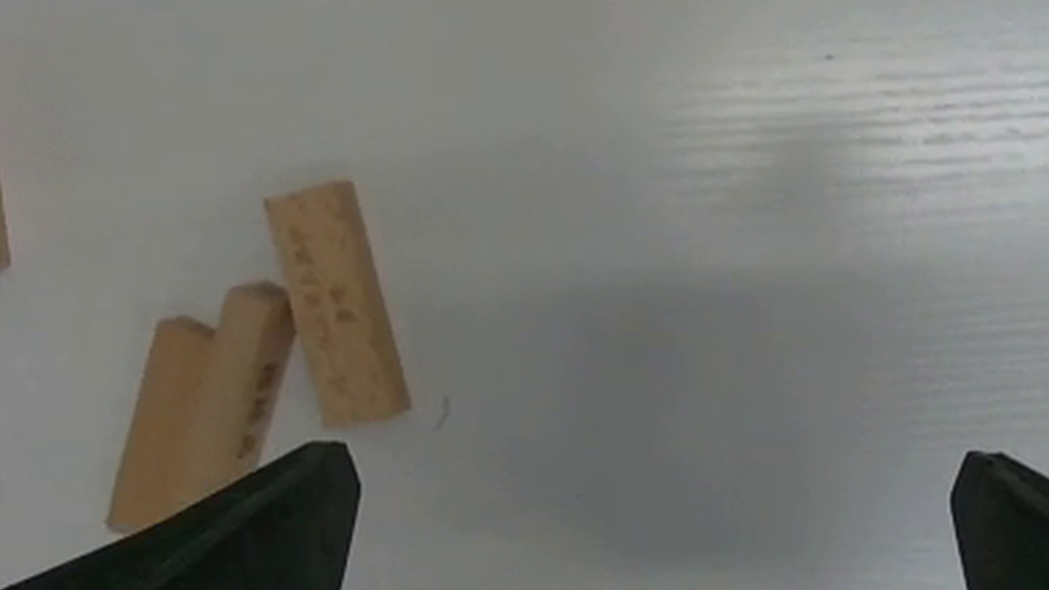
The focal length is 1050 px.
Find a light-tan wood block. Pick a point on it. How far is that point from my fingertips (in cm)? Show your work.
Where the fingertips would meet: at (645, 475), depth ≈ 14.9 cm
Light-tan wood block: at (257, 329), depth ≈ 31.6 cm
Ahead = object depth - fingertip depth = 31.6 - 14.9 = 16.7 cm
Right of the fingertips ≈ -12.0 cm
Down from the fingertips ≈ -1.9 cm
Total distance = sqrt(ahead^2 + right^2 + down^2) = sqrt(16.7^2 + (-12.0)^2 + (-1.9)^2) = 20.7 cm
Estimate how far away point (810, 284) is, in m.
0.32
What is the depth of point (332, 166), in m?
0.33
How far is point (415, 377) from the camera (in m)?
0.34
